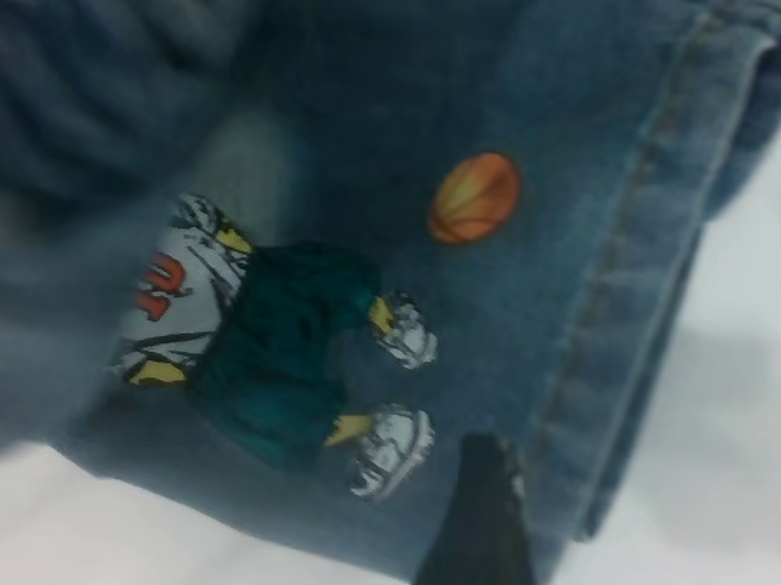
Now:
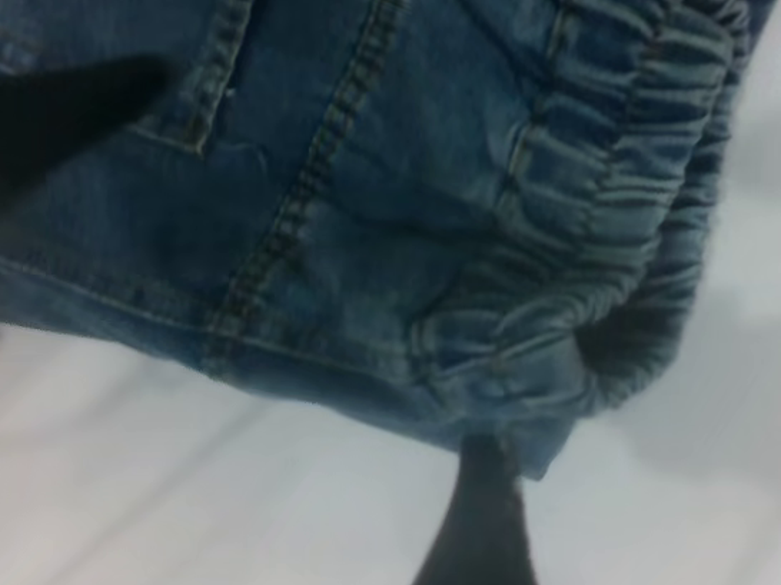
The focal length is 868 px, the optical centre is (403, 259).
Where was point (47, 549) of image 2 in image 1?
out of view
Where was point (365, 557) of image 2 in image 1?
out of view
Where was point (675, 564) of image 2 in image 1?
out of view
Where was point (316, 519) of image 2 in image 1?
out of view
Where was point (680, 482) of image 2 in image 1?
out of view
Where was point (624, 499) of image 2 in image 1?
out of view
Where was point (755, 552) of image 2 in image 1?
out of view
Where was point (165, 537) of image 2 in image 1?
out of view
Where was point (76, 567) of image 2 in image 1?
out of view
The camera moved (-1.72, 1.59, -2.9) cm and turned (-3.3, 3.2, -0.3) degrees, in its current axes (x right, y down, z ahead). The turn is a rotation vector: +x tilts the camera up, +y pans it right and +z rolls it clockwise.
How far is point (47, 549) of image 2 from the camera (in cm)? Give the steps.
Match in image 1: out of view, so can't triangulate
Depth by eye ≈ 35.3 cm
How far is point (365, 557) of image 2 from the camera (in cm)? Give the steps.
Match in image 1: out of view, so can't triangulate
Depth by eye ≈ 31.8 cm
